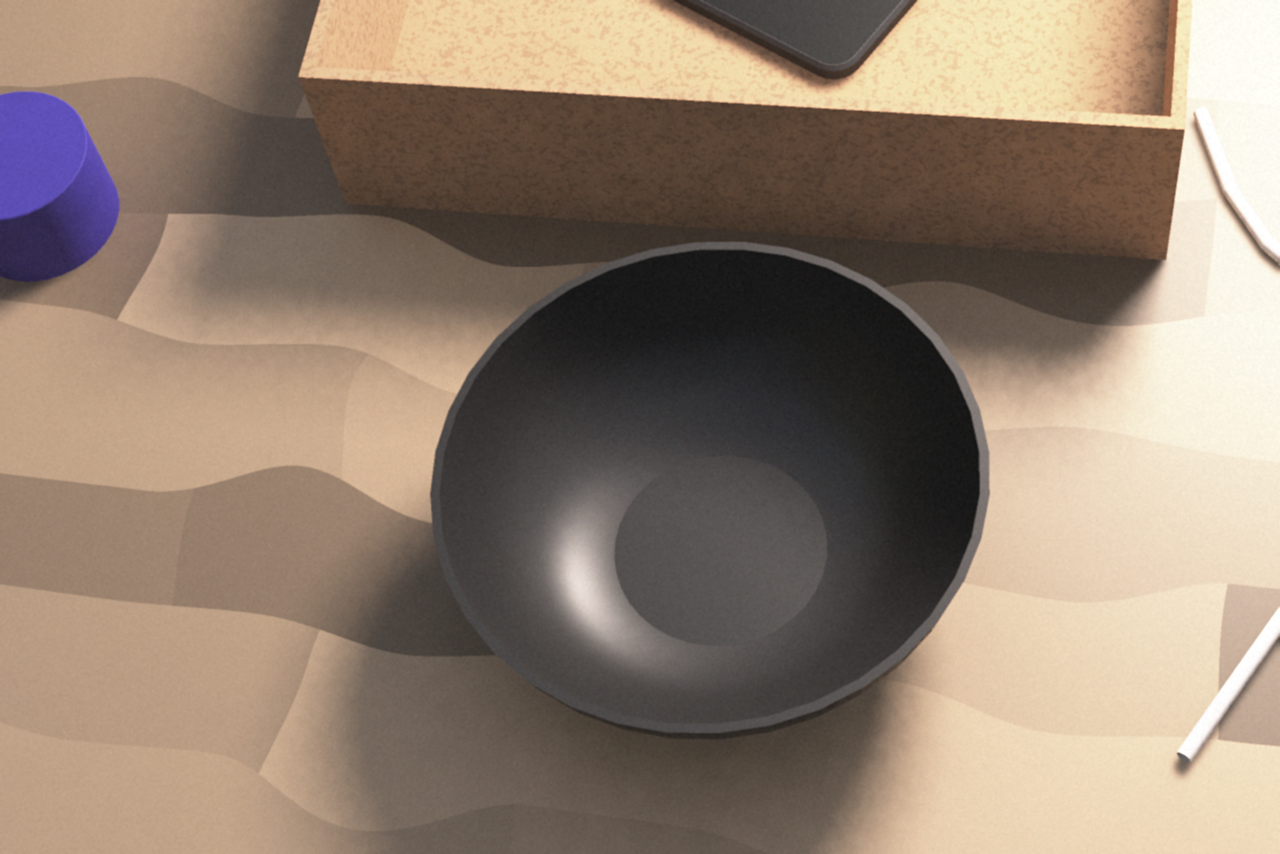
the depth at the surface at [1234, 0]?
The camera is separated from the surface at [1234, 0] by 0.880 metres.
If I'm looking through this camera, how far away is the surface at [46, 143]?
Measured from the camera, the surface at [46, 143] is 0.857 metres away.
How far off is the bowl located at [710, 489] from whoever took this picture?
The bowl located at [710, 489] lies at roughly 0.795 metres from the camera.
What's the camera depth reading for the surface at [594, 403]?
The distance from the camera to the surface at [594, 403] is 0.800 metres.
